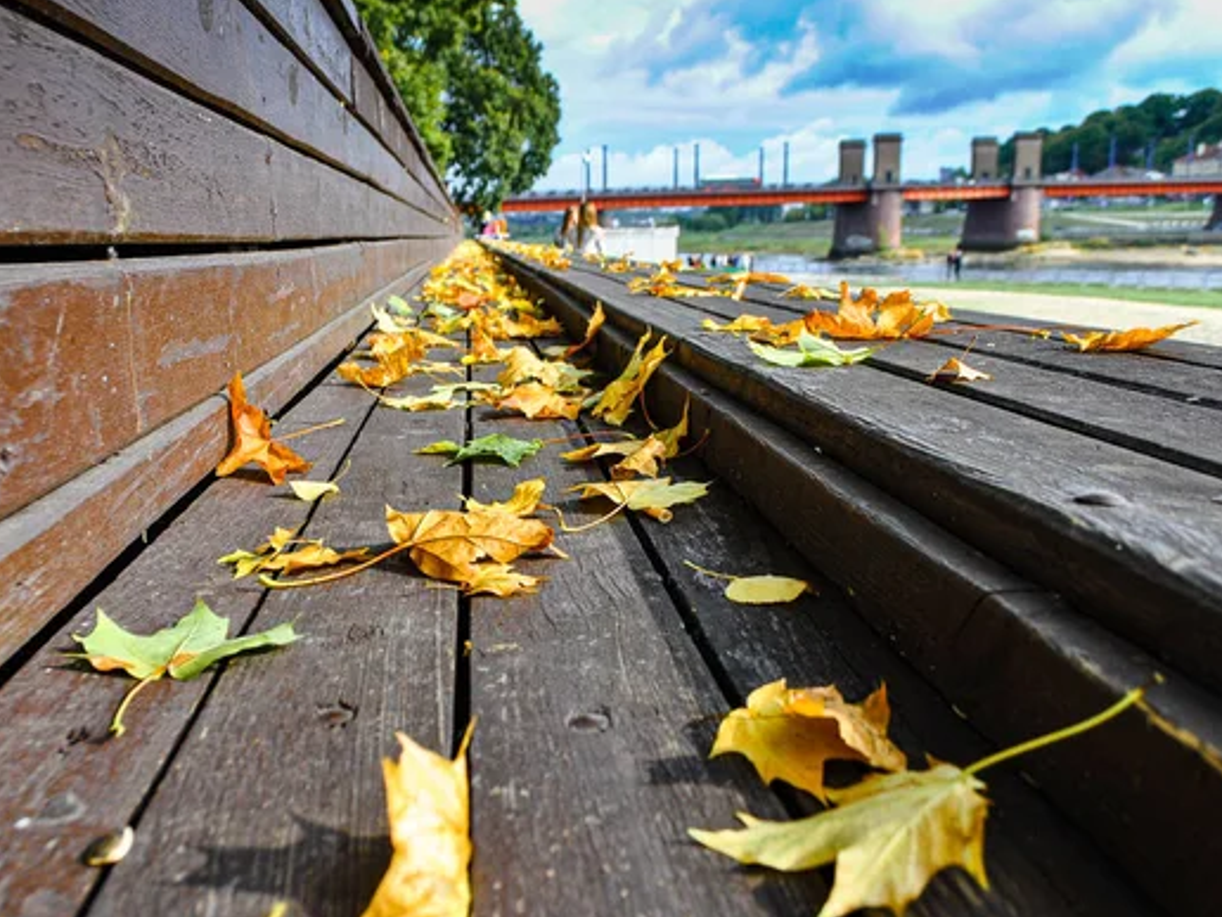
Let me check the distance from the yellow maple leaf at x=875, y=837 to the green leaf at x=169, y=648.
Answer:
Approximately 38.4 cm.
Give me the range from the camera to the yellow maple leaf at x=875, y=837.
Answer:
Approximately 45.0 cm.
